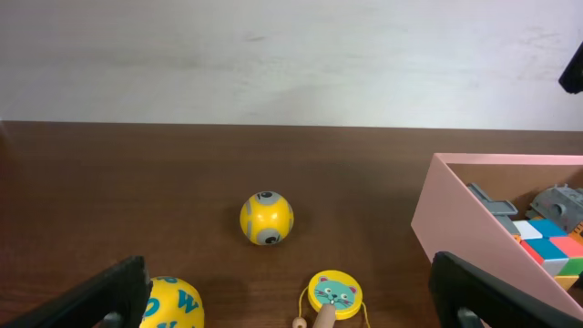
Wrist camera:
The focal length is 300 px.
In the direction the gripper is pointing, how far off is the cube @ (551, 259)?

125 mm

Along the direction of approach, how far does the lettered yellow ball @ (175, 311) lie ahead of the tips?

62 mm

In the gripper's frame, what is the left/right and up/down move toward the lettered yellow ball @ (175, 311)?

77 mm left, 102 mm down

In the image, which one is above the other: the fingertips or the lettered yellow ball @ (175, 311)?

the fingertips

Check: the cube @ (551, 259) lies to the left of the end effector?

no

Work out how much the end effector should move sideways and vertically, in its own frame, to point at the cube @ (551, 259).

229 mm right, 116 mm down

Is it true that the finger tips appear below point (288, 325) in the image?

no

